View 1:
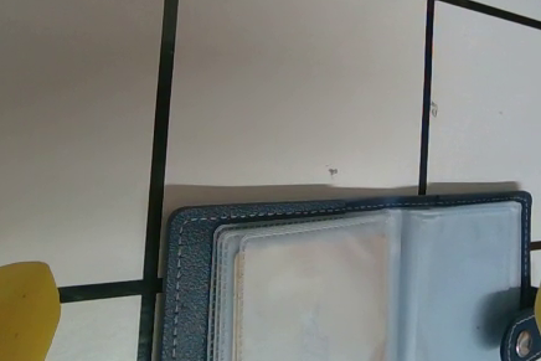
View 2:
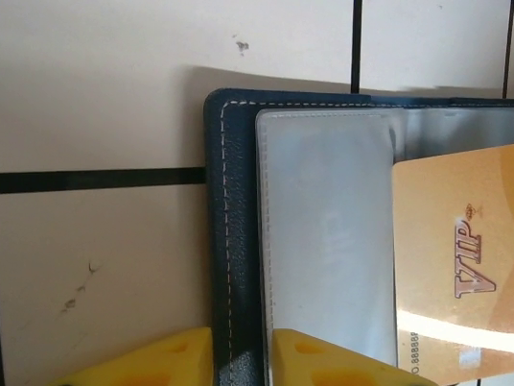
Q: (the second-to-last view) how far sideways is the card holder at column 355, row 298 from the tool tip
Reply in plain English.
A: Just about 0.7 in to the right.
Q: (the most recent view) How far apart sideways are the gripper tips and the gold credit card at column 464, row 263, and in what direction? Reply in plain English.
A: That's 2.9 in to the right.
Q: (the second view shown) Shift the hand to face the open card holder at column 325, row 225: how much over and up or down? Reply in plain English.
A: Jog 0.9 in to the right and 0.9 in up.
